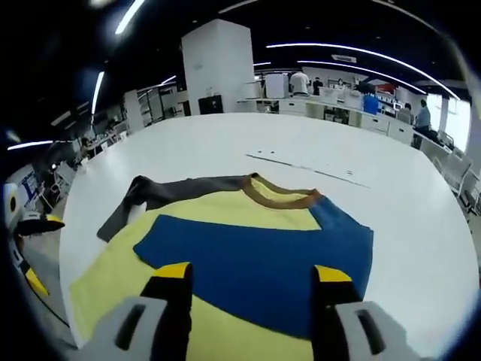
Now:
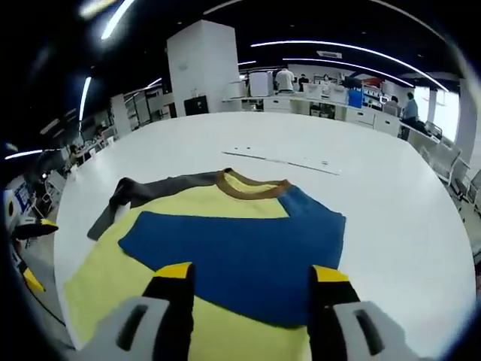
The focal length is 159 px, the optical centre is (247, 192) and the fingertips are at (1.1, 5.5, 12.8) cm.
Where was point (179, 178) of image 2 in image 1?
[201, 180]
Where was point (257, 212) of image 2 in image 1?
[287, 222]
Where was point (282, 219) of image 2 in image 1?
[314, 232]
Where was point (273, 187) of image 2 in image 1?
[303, 197]
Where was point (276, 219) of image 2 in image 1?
[307, 232]
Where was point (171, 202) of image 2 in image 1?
[192, 206]
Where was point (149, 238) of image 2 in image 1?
[166, 243]
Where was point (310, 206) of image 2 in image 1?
[341, 219]
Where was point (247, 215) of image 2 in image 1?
[276, 225]
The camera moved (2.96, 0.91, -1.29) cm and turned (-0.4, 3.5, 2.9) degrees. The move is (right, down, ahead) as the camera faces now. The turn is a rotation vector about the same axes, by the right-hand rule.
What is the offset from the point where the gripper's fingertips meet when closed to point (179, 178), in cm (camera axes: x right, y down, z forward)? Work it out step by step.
Match in image 1: (201, 180)
Lens distortion: too large to triangulate
Depth ~ 31.0 cm
Right of the camera ~ -14.2 cm
Down from the camera ~ -2.9 cm
From the fingertips = (right, down, depth) - fingertips = (-14.2, -2.9, 31.0) - (1.1, 5.5, 12.8) = (-15.3, -8.4, 18.2) cm
Would the fingertips close on that exact spot? no
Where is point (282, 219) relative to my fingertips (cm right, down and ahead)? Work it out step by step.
Match in image 1: (314, 232)
Lens distortion: too large to triangulate
Depth ~ 20.1 cm
Right of the camera ~ 4.6 cm
Down from the camera ~ 3.6 cm
From the fingertips = (right, down, depth) - fingertips = (4.6, 3.6, 20.1) - (1.1, 5.5, 12.8) = (3.5, -1.9, 7.3) cm
Would the fingertips close on that exact spot? no
